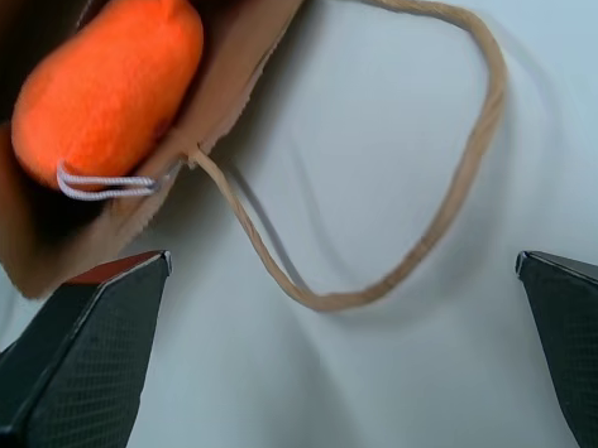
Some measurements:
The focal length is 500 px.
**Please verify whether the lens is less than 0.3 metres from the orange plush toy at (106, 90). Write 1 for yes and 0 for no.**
1

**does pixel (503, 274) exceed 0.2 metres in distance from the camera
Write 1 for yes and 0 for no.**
0

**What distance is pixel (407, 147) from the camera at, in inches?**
5.0 inches

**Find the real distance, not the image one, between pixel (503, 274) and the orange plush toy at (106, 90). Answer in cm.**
12.7 centimetres

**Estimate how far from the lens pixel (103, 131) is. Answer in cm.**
15.7 centimetres

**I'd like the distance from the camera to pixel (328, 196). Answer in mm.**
144 millimetres

